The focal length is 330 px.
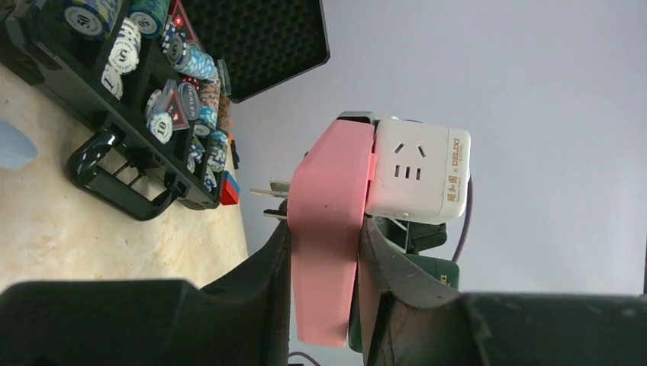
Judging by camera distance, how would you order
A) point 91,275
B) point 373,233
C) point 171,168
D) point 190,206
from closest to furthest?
point 373,233, point 91,275, point 171,168, point 190,206

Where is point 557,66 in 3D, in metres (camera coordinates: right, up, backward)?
(0.506, 0.258, -0.722)

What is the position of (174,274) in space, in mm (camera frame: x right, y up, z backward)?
(-223, -133, -473)

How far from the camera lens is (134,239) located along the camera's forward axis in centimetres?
39.6

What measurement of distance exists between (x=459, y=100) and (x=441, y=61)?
0.314ft

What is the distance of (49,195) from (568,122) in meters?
0.923

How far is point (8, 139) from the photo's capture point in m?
0.232

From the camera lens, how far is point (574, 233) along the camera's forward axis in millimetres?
780

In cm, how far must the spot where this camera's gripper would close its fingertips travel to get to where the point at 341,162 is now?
2.9

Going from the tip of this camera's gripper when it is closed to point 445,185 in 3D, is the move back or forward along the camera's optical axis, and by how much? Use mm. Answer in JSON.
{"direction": "forward", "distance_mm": 34}

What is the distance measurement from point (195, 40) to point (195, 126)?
0.126m

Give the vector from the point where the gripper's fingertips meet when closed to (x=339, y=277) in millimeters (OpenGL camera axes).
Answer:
(5, -25, -5)

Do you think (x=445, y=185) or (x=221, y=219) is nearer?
(x=445, y=185)

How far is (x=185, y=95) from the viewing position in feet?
1.441

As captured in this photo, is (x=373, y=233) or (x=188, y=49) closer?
(x=373, y=233)

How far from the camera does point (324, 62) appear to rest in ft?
2.057

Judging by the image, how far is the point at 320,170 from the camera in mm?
140

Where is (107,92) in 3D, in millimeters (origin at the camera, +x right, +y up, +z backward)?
(-205, 84, -301)

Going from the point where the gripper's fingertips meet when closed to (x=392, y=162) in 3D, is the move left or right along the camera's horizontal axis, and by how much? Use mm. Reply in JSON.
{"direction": "right", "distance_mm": 35}

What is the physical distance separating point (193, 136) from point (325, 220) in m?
0.390

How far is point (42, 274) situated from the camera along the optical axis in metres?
0.279

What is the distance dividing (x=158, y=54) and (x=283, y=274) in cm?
39.8

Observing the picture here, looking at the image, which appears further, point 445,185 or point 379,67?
point 379,67

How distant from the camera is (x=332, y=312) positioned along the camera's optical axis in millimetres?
168

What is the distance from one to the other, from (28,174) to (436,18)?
0.745m

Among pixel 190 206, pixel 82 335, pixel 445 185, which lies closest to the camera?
pixel 82 335

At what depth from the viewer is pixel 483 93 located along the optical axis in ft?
2.417
